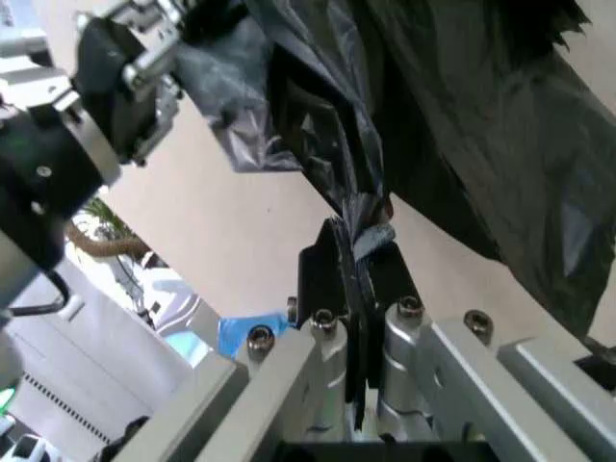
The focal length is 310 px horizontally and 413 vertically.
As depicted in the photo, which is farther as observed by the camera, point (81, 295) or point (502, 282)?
point (81, 295)

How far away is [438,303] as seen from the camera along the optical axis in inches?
18.95

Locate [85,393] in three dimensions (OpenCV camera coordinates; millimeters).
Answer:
(-724, 392, 1015)

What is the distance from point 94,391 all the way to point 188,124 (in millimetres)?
920

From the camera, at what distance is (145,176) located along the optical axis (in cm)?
55.4

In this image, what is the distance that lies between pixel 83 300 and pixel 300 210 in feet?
3.311

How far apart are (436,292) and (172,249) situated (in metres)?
0.492

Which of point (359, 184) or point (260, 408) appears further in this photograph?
point (359, 184)

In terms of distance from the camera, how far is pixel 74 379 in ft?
3.316

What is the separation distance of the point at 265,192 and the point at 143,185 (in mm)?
244

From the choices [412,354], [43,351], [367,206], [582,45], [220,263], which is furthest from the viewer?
[43,351]

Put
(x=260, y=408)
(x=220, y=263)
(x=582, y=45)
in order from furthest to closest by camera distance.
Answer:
(x=220, y=263) → (x=582, y=45) → (x=260, y=408)

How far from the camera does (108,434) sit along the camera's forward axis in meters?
1.015

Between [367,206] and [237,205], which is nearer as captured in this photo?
[367,206]

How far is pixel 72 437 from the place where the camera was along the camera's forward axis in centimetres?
103.1

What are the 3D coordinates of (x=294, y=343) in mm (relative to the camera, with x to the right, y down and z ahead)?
(-3, 21, 80)

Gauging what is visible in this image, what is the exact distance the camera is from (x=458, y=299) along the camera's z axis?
467 millimetres

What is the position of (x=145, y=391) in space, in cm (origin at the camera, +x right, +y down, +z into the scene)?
(-56.8, 41.8, 110.1)

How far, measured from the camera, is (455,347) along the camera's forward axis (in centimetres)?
7.2

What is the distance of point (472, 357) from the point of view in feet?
0.227

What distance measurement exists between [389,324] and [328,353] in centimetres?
1.9

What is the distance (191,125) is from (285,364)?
458mm

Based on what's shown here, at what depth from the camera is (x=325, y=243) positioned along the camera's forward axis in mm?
125
